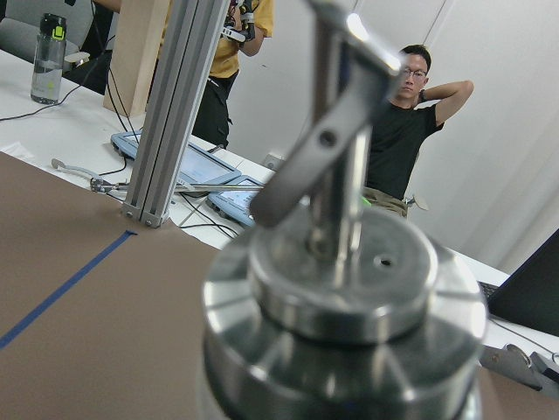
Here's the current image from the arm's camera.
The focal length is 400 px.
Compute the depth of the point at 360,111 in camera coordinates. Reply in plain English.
It's 11.0 cm away.
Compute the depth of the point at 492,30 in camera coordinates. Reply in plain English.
It's 215.1 cm away.
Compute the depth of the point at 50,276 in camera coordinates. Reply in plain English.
It's 48.5 cm away.
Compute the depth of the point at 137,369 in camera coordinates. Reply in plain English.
It's 42.5 cm away.
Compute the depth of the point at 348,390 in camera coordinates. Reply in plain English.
It's 10.2 cm away.
